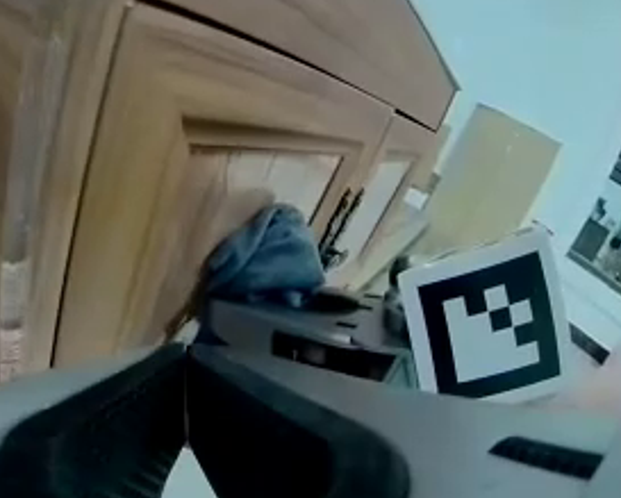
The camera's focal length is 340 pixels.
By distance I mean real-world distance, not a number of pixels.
Please give distance of the spot at (274, 344) from the spot at (431, 362).
approximately 85 mm
I want to know how far the spot at (440, 280) is from the camera.
approximately 147 mm
How much is the distance from the spot at (440, 280) to the spot at (48, 321)?
approximately 161 mm
